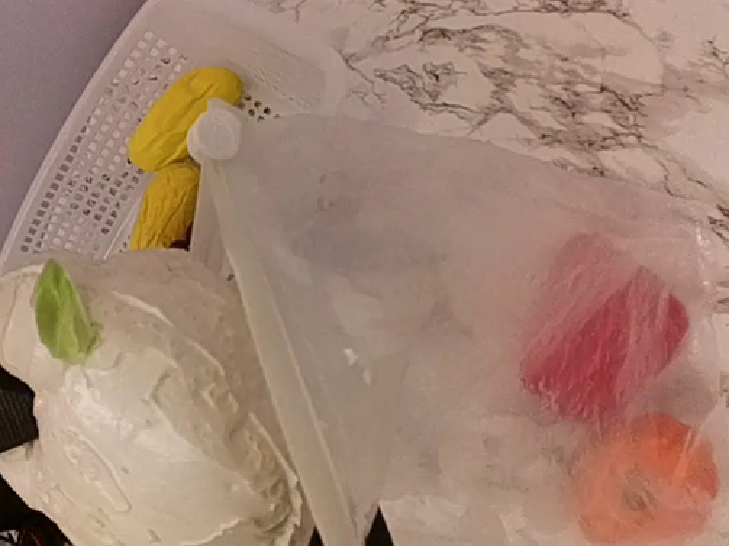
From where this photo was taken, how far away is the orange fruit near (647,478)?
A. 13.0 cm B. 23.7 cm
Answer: B
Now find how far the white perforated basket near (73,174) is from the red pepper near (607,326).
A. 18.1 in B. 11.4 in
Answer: A
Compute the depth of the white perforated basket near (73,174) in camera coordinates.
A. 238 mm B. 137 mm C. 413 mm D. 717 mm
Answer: C
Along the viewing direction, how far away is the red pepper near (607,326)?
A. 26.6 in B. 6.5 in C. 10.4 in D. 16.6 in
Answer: C
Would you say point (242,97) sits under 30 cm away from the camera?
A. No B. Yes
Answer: A
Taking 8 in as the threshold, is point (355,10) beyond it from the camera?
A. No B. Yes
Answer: B
